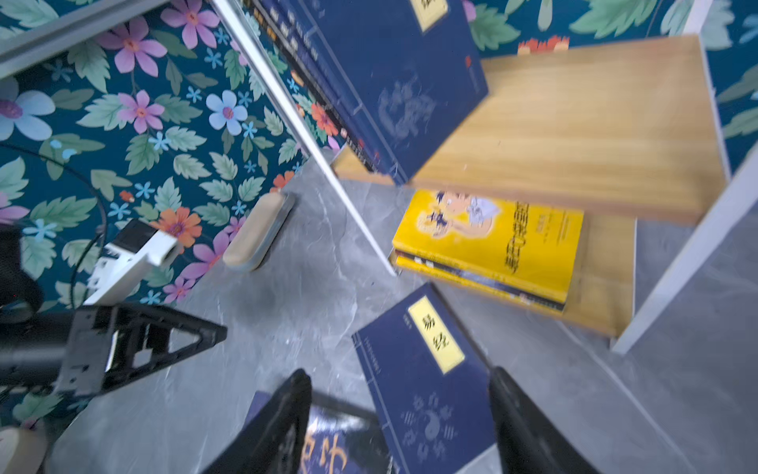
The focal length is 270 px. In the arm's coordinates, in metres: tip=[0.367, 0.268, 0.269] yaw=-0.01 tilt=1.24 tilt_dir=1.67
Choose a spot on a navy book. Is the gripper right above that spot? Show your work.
Navy book: pixel (426, 381)
Where the gripper would land: (467, 452)
Error right in the image ≈ -0.036 m
Error up in the image ≈ 0.064 m
Image right, in the arm's axes = (cos(yaw), sin(yaw)) = (cos(-0.01), sin(-0.01)) = (1.000, -0.010)
Image up, in the arm's axes = (-sin(yaw), cos(yaw)) = (0.010, 1.000)
Move = error right × image right + error up × image up = -0.036 × (1.000, -0.010) + 0.064 × (0.010, 1.000) = (-0.035, 0.064) m
Goal = tip + move = (0.367, 0.268) + (-0.035, 0.064) = (0.332, 0.332) m
Distance to move = √((-0.035)² + 0.064²) = 0.073 m
Lined up (within 0.02 m)? 0.073 ≥ 0.02, so no
